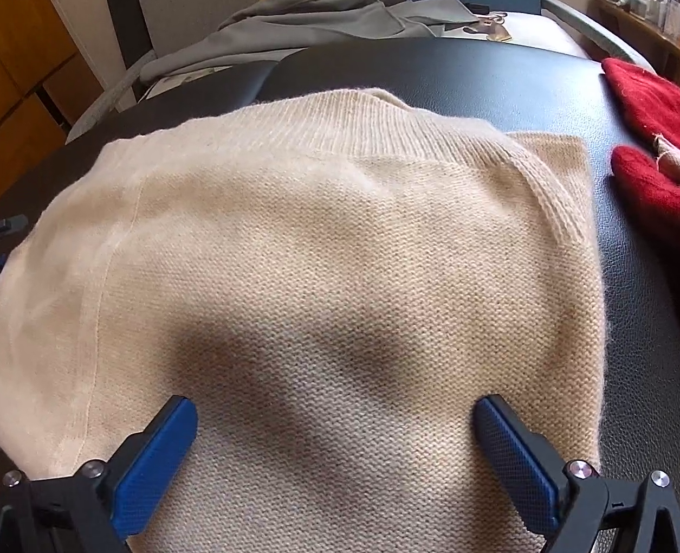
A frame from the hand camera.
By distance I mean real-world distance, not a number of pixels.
dist the spot at pixel (444, 201) to the spot at pixel (270, 275) ... 8 cm
the spot at pixel (540, 426) observed depth ... 9 cm
farther-by the spot at pixel (375, 86) vs the spot at pixel (270, 275) ... 14 cm
depth diff the spot at pixel (275, 172) - the spot at pixel (307, 288) ... 3 cm
